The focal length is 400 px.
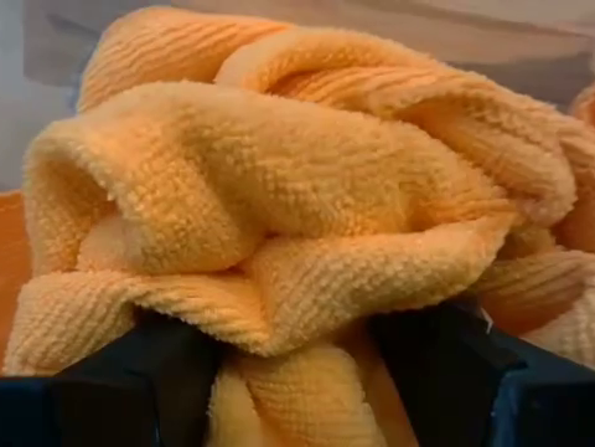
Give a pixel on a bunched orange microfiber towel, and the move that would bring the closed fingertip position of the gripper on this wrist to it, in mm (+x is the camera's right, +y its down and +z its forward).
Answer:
[285, 186], offset (-5, -25, -37)

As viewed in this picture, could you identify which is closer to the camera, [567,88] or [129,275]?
[129,275]

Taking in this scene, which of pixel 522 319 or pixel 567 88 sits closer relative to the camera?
pixel 522 319

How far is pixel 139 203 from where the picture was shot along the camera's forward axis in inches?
2.67

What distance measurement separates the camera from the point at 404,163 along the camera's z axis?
0.08m

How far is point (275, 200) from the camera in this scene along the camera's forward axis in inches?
2.89

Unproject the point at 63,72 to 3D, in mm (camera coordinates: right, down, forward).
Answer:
(-75, -48, 123)

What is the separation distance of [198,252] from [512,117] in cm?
6.5

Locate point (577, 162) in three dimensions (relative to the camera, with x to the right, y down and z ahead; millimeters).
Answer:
(56, -12, 85)

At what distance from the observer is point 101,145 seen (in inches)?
2.67

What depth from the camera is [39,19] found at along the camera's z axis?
4.68 inches

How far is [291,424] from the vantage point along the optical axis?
76 millimetres

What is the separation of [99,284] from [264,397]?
38mm

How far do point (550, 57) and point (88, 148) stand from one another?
0.13 m

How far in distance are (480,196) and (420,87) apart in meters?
0.02

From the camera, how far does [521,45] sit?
12.4 cm

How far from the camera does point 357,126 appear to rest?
76mm
